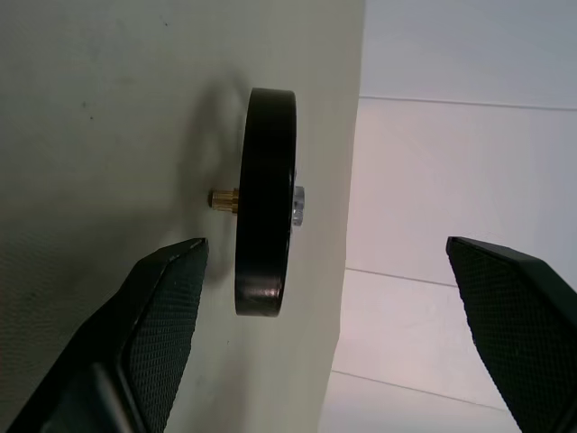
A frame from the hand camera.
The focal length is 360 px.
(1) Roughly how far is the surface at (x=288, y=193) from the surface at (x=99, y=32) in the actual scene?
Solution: Around 6.4 cm.
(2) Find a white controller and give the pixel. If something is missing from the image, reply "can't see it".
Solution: can't see it
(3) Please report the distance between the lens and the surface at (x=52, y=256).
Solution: It's roughly 7.8 cm from the lens.
